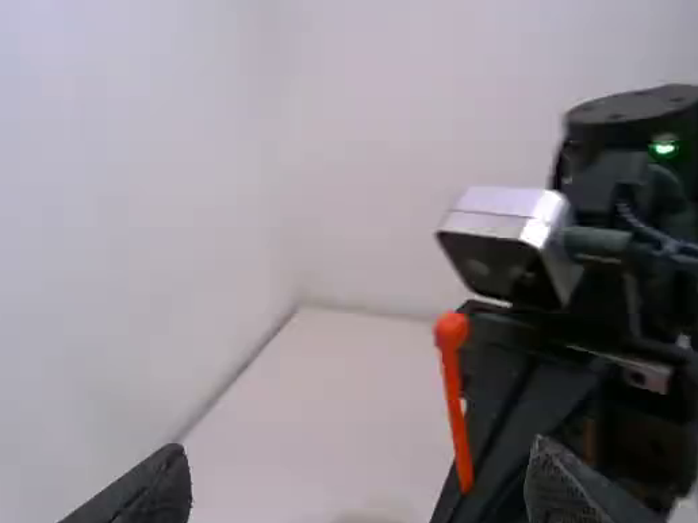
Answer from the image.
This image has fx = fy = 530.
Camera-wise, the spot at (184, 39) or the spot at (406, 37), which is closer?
The spot at (184, 39)

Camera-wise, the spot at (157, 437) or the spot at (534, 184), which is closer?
The spot at (157, 437)

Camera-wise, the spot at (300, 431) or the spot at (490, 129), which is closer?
The spot at (300, 431)

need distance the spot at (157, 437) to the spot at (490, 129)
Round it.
70cm

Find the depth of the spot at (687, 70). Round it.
76cm

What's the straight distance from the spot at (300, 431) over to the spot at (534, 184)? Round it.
56cm

